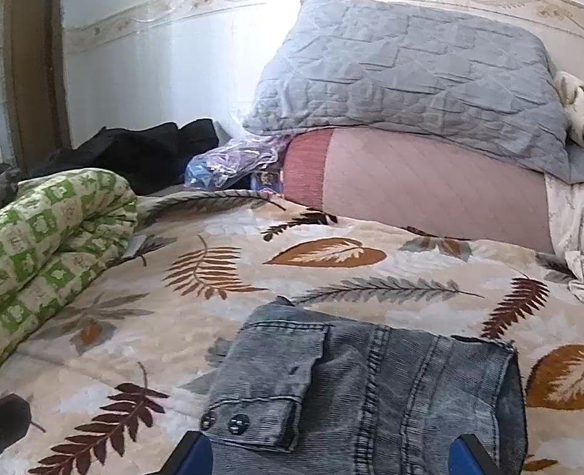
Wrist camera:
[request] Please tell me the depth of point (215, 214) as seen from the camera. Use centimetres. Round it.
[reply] 69
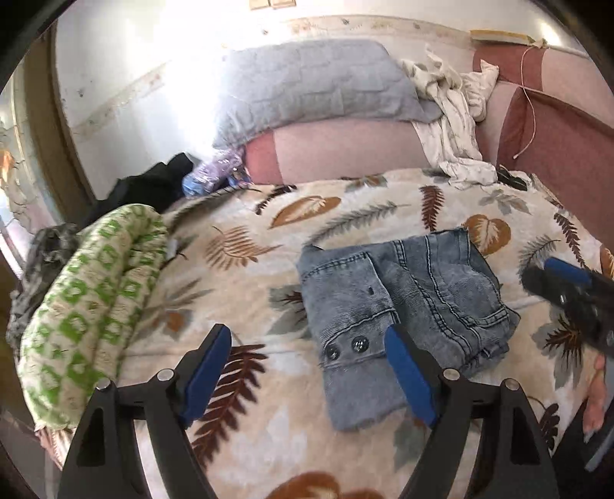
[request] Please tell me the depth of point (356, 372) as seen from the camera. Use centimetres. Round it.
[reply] 17
